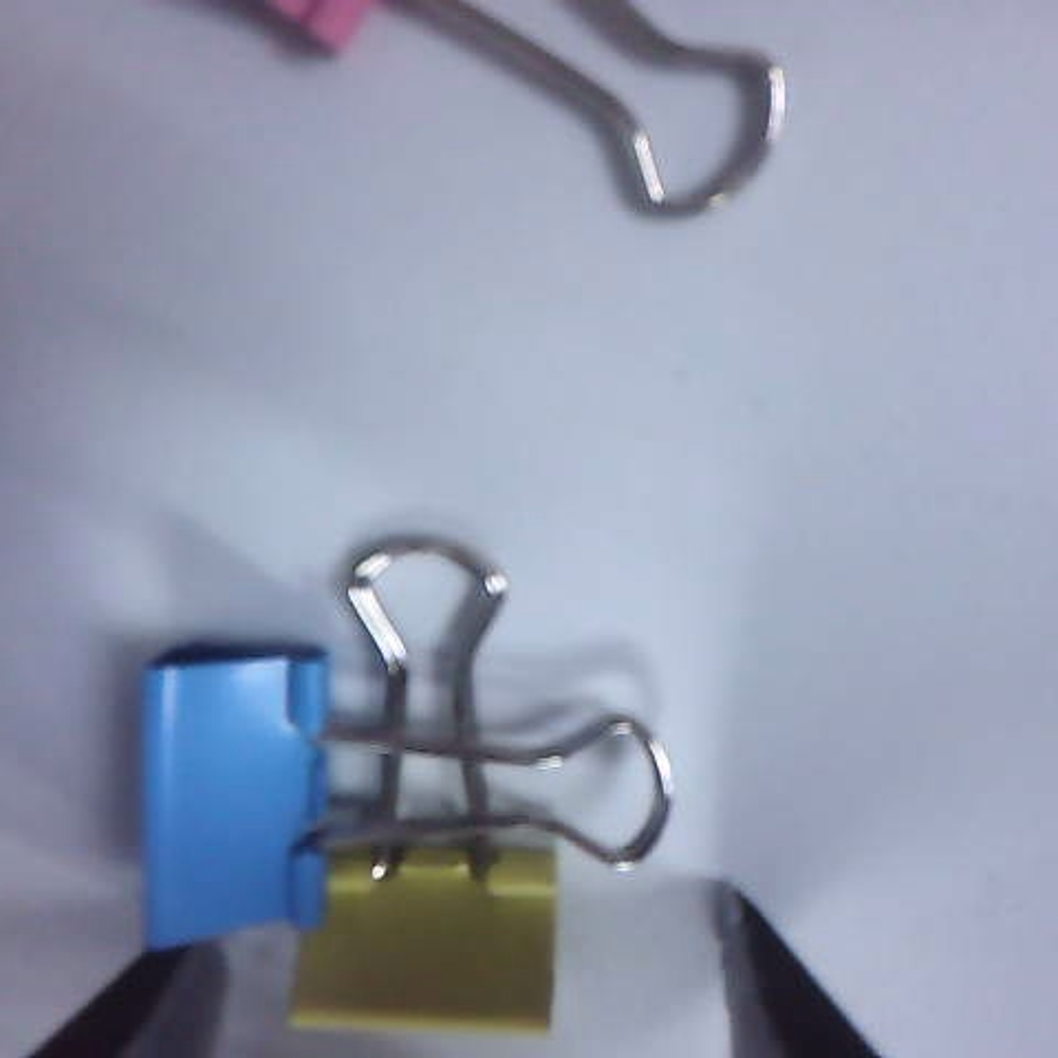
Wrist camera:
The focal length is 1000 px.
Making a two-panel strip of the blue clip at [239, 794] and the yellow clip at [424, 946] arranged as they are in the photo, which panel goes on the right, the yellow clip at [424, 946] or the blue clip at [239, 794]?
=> The yellow clip
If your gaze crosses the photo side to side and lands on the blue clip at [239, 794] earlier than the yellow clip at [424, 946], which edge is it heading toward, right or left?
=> Right
